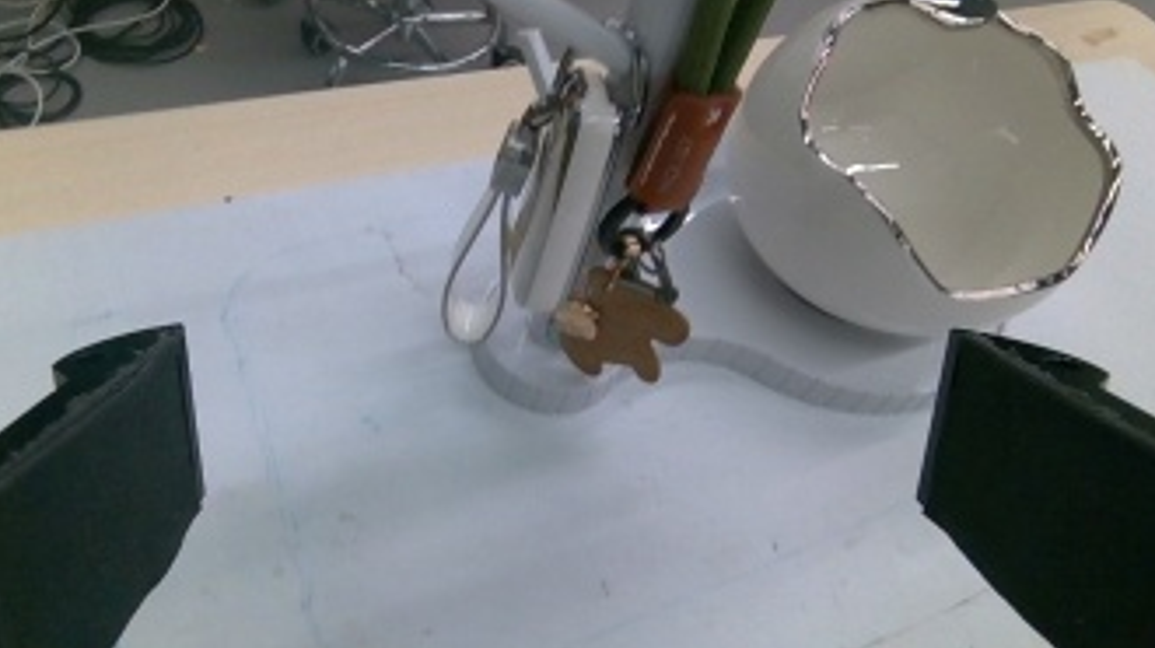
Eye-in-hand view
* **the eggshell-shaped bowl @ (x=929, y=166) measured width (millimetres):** 141
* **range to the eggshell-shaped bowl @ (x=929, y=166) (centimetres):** 32.1
